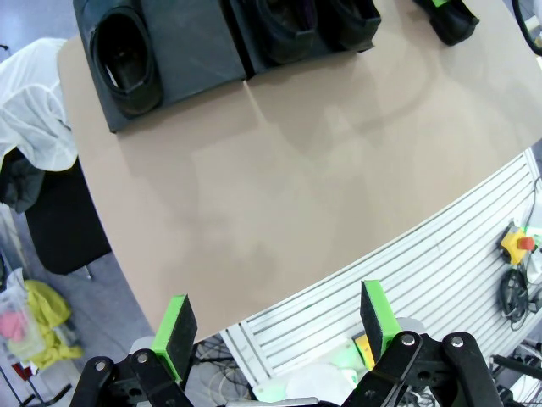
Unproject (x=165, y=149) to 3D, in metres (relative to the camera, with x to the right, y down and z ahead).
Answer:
(-0.168, -0.093, 0.458)

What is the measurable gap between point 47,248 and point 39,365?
0.748 meters

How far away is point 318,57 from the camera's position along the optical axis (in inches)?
17.25

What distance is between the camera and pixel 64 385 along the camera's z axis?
123.2 centimetres

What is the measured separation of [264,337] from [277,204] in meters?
0.304

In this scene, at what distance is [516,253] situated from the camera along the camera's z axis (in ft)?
2.086

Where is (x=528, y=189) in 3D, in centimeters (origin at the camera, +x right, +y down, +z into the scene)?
(80.6, -6.0, 72.3)

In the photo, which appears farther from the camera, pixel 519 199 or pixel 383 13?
pixel 519 199

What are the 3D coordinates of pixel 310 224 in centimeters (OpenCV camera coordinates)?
(6.0, 2.5, 48.5)

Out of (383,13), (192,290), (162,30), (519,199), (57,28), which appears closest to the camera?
(162,30)

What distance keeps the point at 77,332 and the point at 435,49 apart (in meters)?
1.837

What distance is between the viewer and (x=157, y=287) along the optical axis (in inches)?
17.64

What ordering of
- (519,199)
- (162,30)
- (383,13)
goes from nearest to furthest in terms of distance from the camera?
(162,30) < (383,13) < (519,199)

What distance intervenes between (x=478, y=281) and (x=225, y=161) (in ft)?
2.342

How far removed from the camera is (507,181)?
0.709 meters

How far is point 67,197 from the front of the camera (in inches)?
35.27

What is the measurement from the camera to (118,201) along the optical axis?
1.458ft

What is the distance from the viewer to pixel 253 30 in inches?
15.38

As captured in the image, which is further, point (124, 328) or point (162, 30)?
point (124, 328)

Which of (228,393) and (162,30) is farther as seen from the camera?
(228,393)

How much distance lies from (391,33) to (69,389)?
77.55 inches

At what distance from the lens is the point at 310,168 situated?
0.489 m

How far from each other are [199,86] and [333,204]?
277 mm
